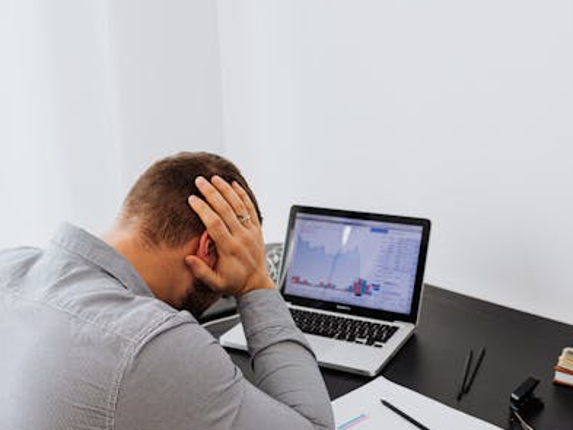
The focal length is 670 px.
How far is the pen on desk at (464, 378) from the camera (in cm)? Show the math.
Edge pixels: (473, 350), (459, 401)
True size ≈ 10.1 cm
Size in the image = sqrt((473 - 459)^2 + (401 - 350)^2) = 53 px
Distance = focal length * true size / size in the image = 670 * 10.1 / 53 = 127.7 cm
